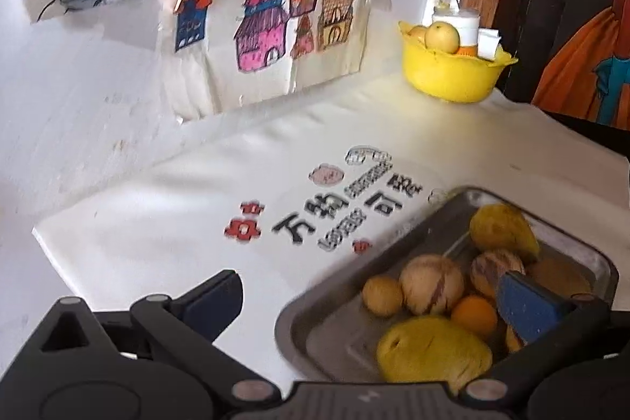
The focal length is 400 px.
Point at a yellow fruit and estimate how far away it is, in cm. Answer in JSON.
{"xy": [442, 38], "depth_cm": 58.0}
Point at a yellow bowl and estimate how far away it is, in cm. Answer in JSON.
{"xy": [451, 77], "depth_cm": 62.3}
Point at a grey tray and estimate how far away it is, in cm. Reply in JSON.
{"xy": [328, 335], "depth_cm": 25.8}
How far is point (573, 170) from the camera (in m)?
0.562
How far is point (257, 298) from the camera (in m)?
0.281
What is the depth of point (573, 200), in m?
0.481
